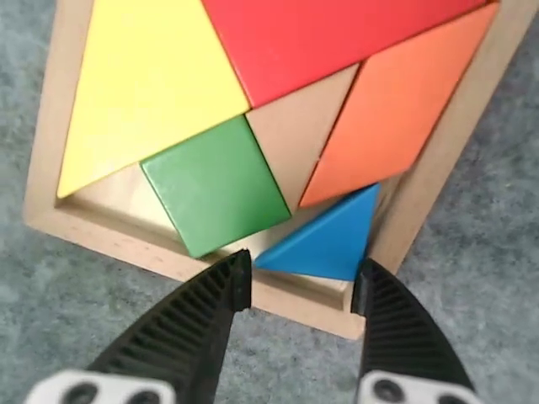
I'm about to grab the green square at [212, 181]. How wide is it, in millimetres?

36 millimetres

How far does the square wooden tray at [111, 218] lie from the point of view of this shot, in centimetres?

13.4 centimetres

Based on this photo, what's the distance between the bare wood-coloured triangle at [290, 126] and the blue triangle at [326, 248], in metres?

0.040 metres

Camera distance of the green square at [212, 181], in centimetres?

12.0 centimetres

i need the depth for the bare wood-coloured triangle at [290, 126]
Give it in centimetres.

11.4 centimetres

